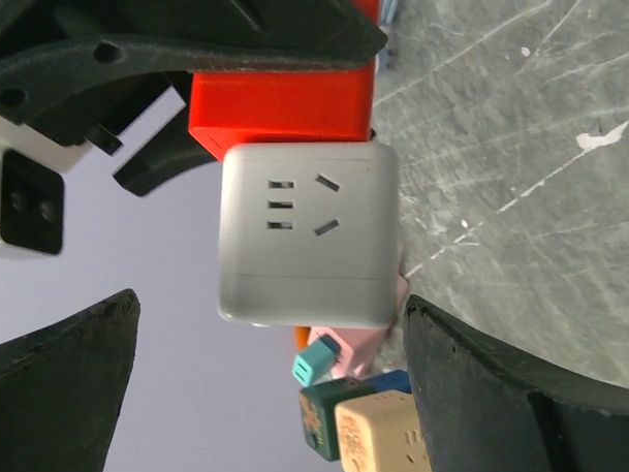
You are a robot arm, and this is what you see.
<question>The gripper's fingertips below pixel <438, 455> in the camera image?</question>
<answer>no</answer>
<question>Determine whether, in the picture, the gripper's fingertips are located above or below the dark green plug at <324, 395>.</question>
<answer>above</answer>
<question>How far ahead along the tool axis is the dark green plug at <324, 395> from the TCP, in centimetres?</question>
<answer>~7.0cm</answer>
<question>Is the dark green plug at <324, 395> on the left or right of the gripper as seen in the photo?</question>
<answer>right</answer>
